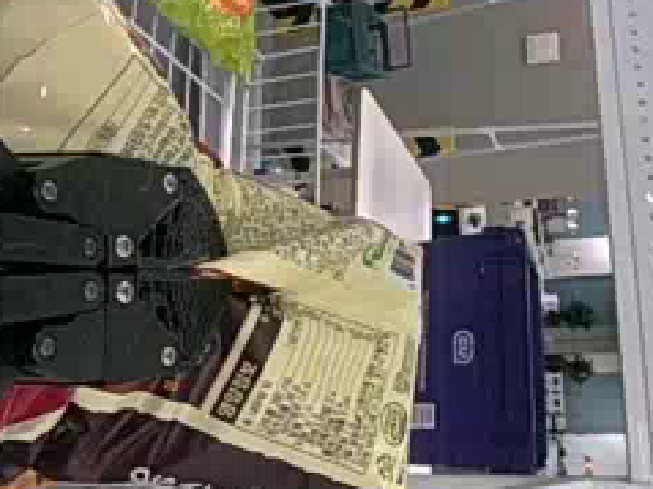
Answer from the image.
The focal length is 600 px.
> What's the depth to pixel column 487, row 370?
1212 mm
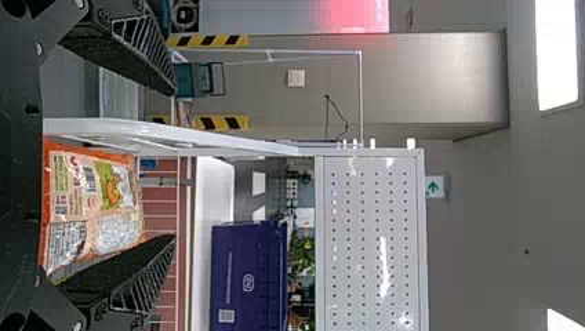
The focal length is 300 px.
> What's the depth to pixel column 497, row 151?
2216 mm
